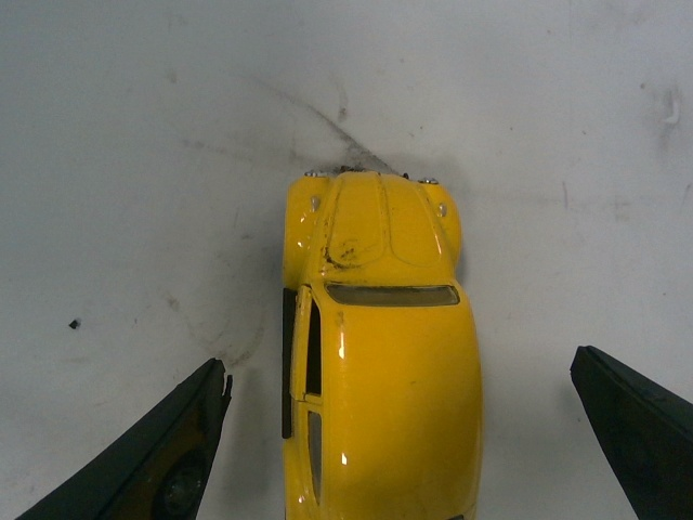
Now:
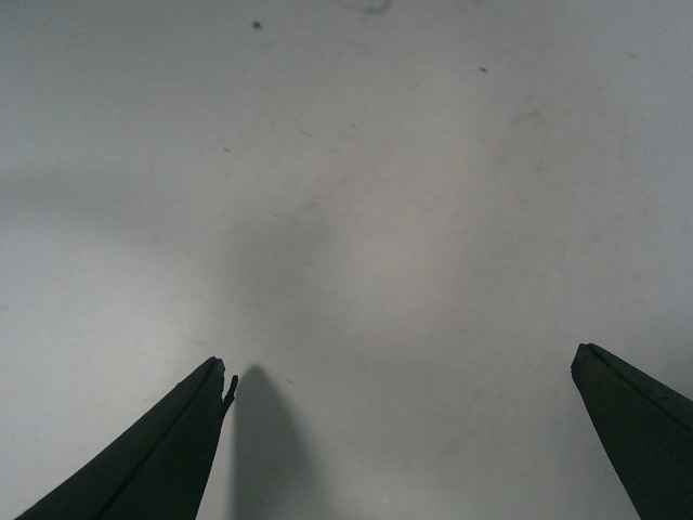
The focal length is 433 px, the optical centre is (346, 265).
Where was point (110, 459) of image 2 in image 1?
on the gripper
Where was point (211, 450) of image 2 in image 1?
on the gripper
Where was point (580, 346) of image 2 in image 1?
on the gripper
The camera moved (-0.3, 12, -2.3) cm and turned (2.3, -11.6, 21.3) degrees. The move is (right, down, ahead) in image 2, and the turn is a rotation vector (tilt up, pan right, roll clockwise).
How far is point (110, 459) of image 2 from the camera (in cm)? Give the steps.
Match in image 1: it moves with the camera, so can't triangulate
Depth by eye ≈ 6.6 cm
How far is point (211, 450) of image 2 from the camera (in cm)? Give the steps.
Match in image 1: it moves with the camera, so can't triangulate
Depth by eye ≈ 8.7 cm
